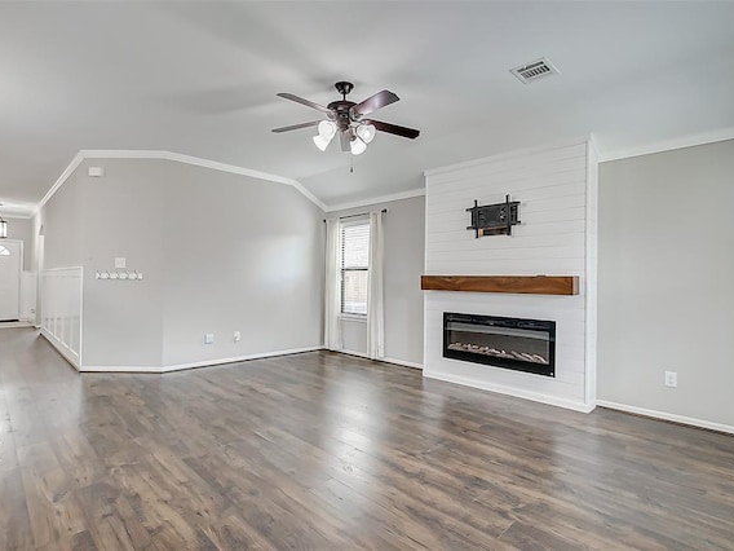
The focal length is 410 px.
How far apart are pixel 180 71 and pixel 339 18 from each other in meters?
1.45

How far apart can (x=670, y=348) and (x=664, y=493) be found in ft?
5.90

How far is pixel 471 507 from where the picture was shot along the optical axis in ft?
7.29

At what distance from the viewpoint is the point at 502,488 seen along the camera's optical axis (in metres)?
2.44

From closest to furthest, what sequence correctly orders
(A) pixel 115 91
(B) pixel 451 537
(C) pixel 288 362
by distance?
(B) pixel 451 537 → (A) pixel 115 91 → (C) pixel 288 362

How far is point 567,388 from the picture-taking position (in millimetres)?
4039

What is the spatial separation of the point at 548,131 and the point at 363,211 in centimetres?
317

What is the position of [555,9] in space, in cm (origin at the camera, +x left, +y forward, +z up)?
(-109, 237, 154)

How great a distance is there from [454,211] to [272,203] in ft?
9.51

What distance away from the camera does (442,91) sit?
3433 mm

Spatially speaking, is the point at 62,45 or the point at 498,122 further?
the point at 498,122

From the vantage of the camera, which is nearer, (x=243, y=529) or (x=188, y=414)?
(x=243, y=529)

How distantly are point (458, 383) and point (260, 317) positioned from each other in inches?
122

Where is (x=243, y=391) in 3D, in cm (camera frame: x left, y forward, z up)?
(134, 444, -126)

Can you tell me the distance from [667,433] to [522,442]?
4.37ft

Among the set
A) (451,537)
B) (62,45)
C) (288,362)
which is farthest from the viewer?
(288,362)

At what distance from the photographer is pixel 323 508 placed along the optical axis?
7.20 ft

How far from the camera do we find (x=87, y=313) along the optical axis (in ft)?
17.0

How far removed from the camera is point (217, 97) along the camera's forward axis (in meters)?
3.64

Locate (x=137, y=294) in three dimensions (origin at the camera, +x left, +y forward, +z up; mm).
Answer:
(2929, 5223, -239)

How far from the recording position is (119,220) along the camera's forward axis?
17.2 ft

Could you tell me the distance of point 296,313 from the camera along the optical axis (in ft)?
21.9

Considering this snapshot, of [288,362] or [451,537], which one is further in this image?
[288,362]
